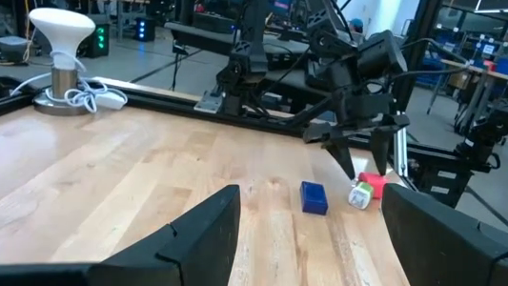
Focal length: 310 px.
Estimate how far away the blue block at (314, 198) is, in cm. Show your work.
True span ≈ 3.6 cm
Edges: (301, 198), (326, 198)
Span in the image = 326 - 301 = 25 px
Distance = focal length × true span / span in the image = 310 × 3.6 / 25 = 44.6 cm
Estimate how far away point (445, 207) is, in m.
0.08
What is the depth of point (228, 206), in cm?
8.7
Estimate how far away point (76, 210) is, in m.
0.34
